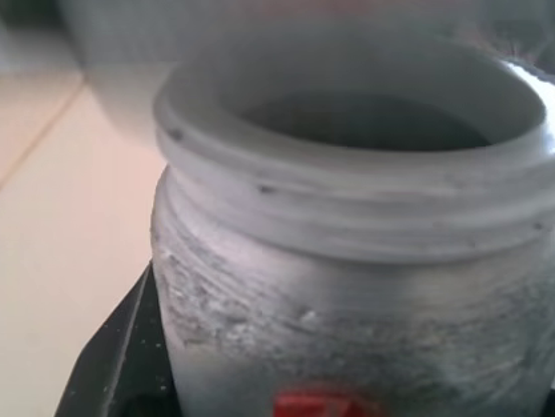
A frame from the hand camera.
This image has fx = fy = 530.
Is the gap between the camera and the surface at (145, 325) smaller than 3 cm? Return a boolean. False
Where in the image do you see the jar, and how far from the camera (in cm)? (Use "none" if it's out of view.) (361, 332), 5 cm
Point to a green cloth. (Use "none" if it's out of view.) none
